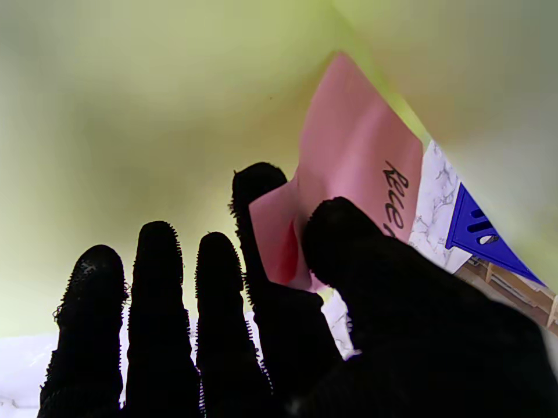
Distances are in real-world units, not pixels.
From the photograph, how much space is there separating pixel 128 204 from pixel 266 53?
113 millimetres

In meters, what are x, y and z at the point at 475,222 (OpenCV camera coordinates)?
(0.244, 0.017, 0.435)

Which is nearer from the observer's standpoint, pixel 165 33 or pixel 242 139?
pixel 165 33

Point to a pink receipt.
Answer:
(352,157)

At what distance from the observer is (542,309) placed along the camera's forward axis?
0.67 m

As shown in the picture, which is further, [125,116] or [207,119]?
[207,119]

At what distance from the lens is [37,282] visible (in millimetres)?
143

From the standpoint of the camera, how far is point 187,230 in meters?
0.19

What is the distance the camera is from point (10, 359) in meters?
0.15

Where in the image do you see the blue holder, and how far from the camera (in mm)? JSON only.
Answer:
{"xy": [481, 231], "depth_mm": 435}

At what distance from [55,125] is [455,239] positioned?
0.48m

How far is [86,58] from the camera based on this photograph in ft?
0.40

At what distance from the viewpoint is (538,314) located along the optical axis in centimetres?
65.8

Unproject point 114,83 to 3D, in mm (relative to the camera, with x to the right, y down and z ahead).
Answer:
(-74, -56, 133)

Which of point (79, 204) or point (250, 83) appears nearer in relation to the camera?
point (79, 204)

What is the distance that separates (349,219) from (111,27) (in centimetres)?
12.4

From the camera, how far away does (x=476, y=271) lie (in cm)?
70.2

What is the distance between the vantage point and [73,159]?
134mm

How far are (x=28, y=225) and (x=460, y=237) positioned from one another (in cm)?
48.5
